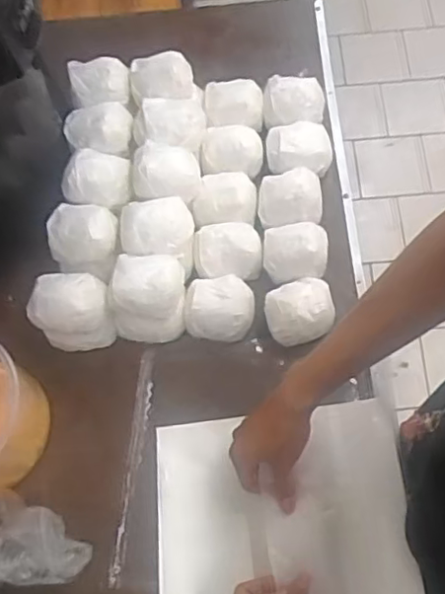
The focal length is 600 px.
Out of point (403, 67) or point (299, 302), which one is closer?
point (299, 302)

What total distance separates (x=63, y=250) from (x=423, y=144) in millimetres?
1389

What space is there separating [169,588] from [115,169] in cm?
49.1

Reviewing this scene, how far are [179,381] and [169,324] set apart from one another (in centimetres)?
7.3

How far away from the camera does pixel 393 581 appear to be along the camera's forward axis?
0.605 m

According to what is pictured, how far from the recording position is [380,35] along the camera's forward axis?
6.352 ft

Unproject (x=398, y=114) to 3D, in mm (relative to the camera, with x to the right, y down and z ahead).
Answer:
(548, -567, 1835)

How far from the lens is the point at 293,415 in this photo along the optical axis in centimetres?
55.8

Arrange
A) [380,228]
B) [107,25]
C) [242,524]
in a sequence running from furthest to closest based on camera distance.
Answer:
[380,228]
[107,25]
[242,524]

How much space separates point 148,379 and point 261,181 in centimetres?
29.5

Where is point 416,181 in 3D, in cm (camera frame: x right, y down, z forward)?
(58.0, -34.6, 174.4)

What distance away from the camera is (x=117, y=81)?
0.818 meters

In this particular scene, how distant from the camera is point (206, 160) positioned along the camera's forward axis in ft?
2.638

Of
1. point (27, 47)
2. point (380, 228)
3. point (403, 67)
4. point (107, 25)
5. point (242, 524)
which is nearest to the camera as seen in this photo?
point (242, 524)

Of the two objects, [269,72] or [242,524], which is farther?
[269,72]

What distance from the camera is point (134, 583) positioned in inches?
25.86

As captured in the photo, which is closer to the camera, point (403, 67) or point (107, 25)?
point (107, 25)

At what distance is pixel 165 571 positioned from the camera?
0.644m

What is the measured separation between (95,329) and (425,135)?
1436mm

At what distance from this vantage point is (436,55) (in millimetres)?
1884

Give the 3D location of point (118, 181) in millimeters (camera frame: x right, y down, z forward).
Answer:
(-125, -142, 753)

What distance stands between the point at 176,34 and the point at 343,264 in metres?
0.439

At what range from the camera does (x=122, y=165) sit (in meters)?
0.773
